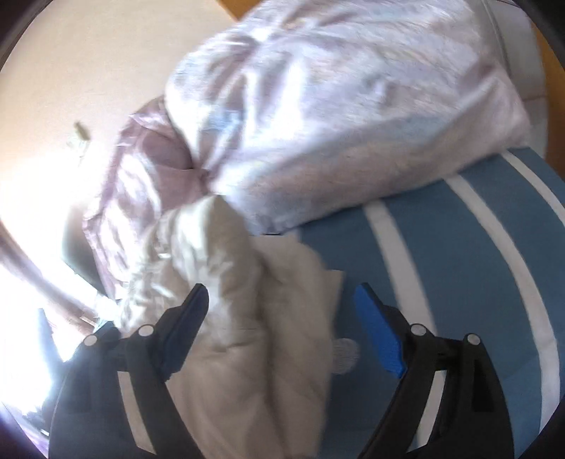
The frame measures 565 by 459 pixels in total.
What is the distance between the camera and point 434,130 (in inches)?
7.41

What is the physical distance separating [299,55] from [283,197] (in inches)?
7.58

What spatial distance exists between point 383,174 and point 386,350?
0.731ft

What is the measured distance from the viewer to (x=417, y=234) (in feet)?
0.72

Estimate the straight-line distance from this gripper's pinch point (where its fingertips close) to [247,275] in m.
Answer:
0.04

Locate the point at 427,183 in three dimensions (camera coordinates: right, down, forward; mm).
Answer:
(202, -66, 245)

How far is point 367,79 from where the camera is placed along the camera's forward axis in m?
0.18

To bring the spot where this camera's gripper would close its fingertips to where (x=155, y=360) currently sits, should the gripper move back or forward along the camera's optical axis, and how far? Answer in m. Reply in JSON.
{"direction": "back", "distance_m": 0.073}

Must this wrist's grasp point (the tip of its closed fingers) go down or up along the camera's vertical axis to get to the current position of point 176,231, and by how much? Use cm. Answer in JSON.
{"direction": "up", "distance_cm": 3.6}

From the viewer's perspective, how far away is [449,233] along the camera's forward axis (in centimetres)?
19.3

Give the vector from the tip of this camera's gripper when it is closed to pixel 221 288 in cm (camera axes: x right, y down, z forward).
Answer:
(-4.3, 0.5, 1.7)

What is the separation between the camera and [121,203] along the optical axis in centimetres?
39.7

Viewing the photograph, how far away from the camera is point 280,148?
26.7 centimetres

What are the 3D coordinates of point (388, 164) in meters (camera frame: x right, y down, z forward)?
(0.129, -0.080, 0.230)

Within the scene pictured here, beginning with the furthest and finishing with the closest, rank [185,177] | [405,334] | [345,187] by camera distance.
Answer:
[185,177] → [345,187] → [405,334]

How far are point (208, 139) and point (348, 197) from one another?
0.23m

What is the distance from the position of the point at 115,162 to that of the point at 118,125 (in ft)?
0.39

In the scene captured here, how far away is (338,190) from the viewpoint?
0.27 meters

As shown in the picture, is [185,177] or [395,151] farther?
[185,177]

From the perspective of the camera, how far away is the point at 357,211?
0.971 feet

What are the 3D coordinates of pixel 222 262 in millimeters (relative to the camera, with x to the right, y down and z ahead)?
(-44, 23, 156)

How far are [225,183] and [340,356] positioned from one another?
29.4cm

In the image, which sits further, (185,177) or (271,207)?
(185,177)

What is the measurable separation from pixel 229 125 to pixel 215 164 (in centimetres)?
8.0

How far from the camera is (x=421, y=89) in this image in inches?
6.74

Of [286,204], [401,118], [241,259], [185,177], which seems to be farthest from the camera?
[185,177]

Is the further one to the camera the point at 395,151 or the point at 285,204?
the point at 285,204
